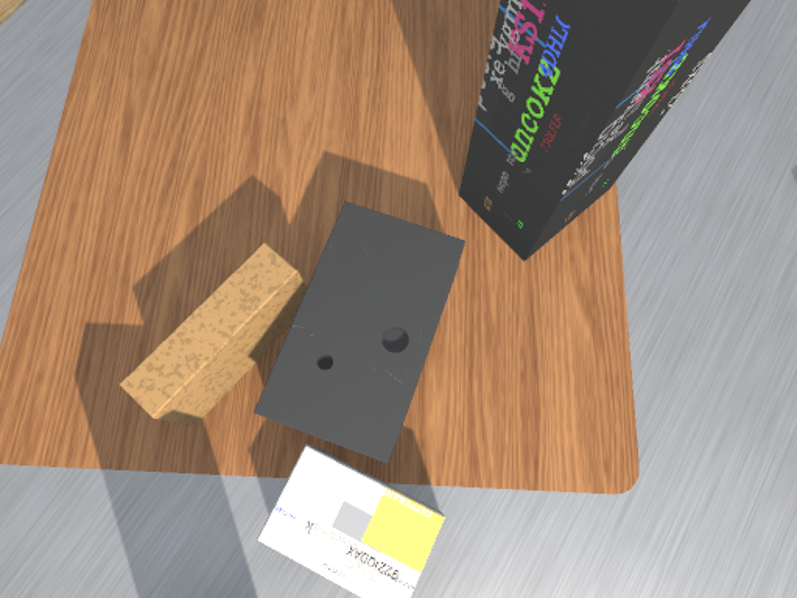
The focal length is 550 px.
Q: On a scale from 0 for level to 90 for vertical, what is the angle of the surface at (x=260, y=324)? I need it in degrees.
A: About 90°.
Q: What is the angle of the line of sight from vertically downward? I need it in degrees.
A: About 17°.
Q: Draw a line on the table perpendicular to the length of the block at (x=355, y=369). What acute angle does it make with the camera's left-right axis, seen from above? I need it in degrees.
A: About 20°.
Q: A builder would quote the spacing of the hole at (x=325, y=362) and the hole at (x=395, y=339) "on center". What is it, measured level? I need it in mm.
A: About 38 mm.
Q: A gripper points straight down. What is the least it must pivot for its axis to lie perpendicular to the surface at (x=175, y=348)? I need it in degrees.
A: About 0°.
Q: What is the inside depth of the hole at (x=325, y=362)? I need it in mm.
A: About 15 mm.
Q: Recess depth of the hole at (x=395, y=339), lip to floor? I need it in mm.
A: About 6 mm.
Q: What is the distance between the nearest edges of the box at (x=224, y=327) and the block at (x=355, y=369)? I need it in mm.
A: About 6 mm.
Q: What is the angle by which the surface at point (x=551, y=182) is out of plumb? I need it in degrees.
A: About 0°.
